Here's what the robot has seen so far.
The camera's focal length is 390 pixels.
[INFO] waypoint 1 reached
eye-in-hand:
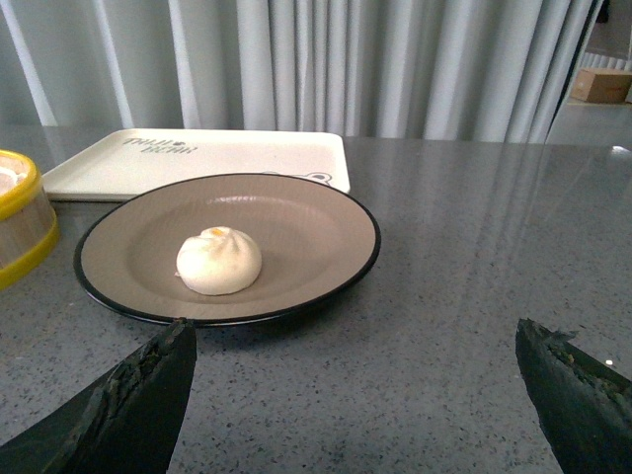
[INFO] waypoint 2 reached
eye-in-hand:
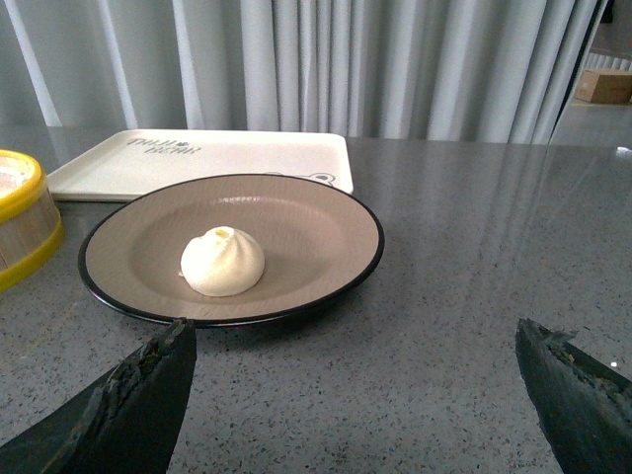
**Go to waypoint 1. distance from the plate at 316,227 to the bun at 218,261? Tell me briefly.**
The straight-line distance between the plate at 316,227 and the bun at 218,261 is 4.3 in.

